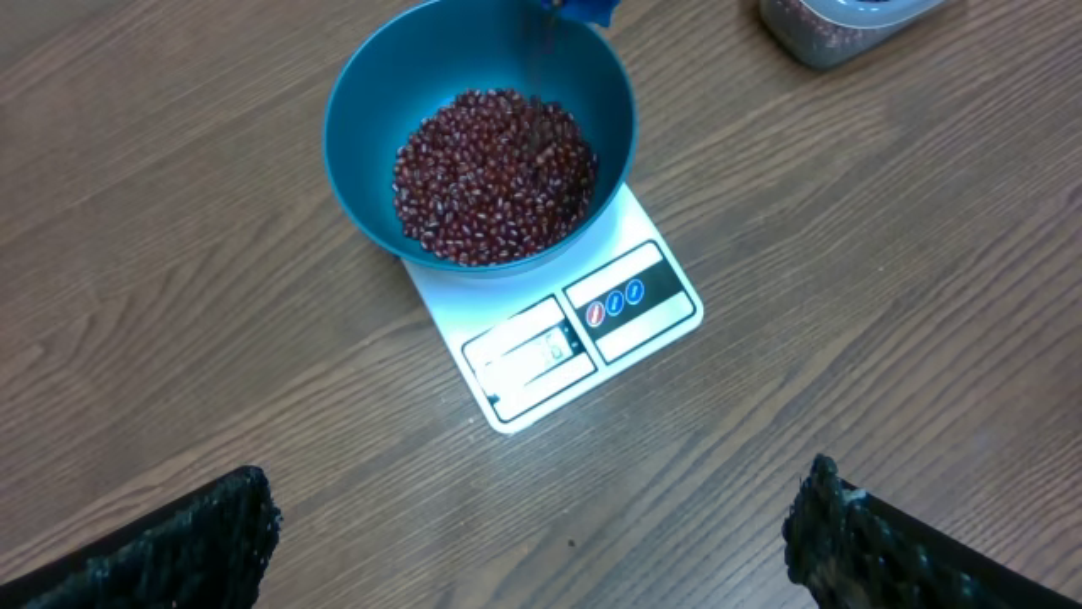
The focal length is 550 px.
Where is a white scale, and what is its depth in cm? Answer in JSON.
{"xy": [546, 329], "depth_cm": 34.3}
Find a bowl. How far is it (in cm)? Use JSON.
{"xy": [460, 44], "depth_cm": 33.4}
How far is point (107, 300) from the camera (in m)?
0.384
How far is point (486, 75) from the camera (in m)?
0.353
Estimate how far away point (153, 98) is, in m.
0.428
